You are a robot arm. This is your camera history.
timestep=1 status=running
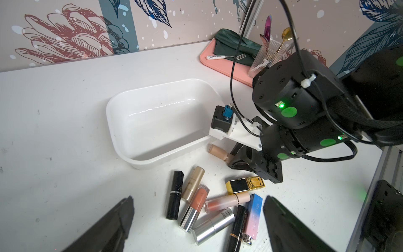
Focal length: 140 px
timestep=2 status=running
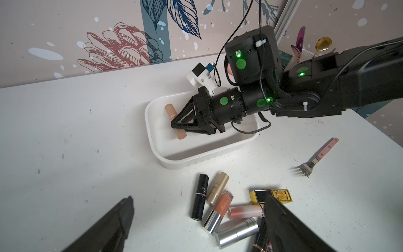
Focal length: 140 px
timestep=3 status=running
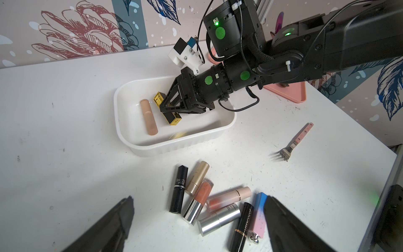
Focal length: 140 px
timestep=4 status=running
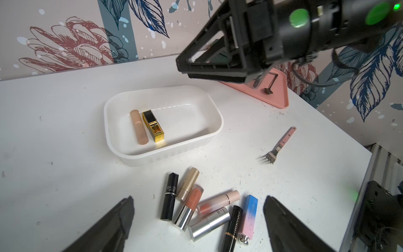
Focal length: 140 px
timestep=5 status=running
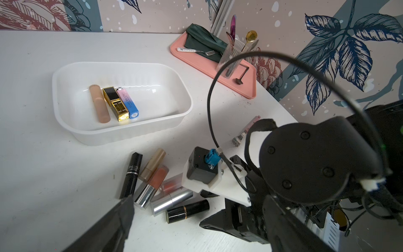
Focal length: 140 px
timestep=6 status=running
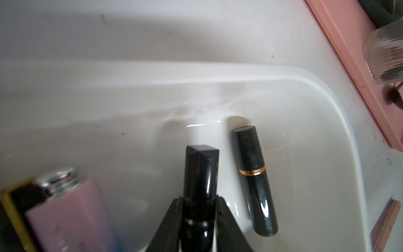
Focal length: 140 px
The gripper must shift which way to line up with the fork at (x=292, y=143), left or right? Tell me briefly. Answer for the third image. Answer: Going by the photo, right.
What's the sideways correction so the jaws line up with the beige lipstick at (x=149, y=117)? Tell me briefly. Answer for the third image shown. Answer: Just about 11.3 centimeters left.
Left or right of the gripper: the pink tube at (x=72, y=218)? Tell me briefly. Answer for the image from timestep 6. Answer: Confirmed: left.
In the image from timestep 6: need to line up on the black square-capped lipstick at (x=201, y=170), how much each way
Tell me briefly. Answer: The offset is 0.1 centimeters right and 3.5 centimeters up.
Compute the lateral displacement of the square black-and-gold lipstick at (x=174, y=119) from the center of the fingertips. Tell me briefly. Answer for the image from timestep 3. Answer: That's 5.2 centimeters left.
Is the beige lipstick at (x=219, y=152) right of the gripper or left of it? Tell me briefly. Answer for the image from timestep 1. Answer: From what I can see, right.
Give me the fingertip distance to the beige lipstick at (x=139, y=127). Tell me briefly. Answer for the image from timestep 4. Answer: Something like 27.8 centimeters.
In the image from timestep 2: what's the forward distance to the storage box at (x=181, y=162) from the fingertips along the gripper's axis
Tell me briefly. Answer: 15.4 centimeters or so.
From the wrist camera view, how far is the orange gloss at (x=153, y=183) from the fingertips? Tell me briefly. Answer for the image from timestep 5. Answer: It's 18.7 centimeters.
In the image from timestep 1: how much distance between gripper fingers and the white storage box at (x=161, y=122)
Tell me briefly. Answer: 27.4 centimeters from the fingertips.
